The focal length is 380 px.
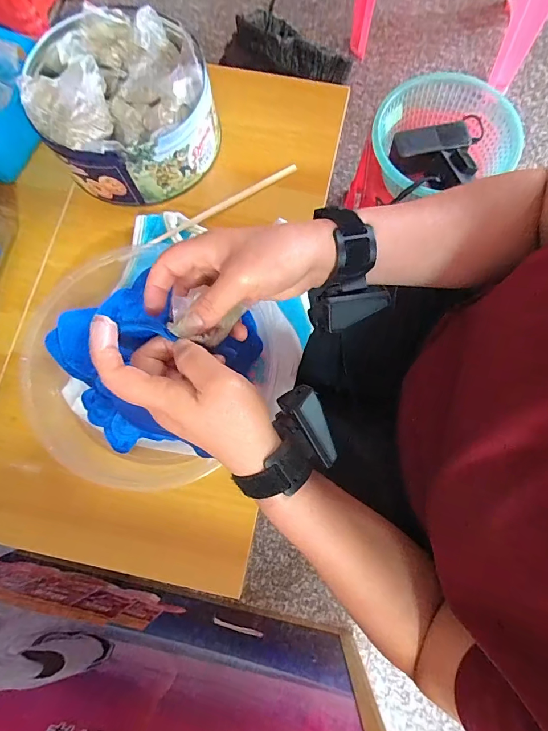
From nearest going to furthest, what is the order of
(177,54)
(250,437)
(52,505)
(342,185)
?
(250,437), (52,505), (177,54), (342,185)

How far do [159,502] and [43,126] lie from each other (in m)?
0.388

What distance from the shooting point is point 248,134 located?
0.493 meters

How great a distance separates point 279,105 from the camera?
19.30 inches

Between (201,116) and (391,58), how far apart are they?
3.146ft

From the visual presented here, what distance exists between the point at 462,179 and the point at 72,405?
2.104 feet

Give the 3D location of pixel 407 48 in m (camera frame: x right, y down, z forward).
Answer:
(0.367, -0.850, 1.079)

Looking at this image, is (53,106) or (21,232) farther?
(21,232)

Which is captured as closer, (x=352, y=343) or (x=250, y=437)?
(x=250, y=437)

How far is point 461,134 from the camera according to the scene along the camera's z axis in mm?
685

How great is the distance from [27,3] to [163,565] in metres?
1.364

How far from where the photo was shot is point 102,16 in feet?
1.478

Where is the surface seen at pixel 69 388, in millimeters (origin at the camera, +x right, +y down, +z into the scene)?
(-204, 27, 405)

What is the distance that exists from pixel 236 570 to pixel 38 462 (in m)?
0.222

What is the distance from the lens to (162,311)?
328 millimetres

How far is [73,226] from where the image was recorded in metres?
0.473

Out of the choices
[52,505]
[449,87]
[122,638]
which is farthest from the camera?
[449,87]

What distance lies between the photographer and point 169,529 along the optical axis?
36.4cm

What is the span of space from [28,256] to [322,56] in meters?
0.667

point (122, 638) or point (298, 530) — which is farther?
point (122, 638)

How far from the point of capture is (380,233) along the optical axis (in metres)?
0.311

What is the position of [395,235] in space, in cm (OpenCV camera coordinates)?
(10.0, -10.3, 31.2)

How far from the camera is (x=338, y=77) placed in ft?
2.608
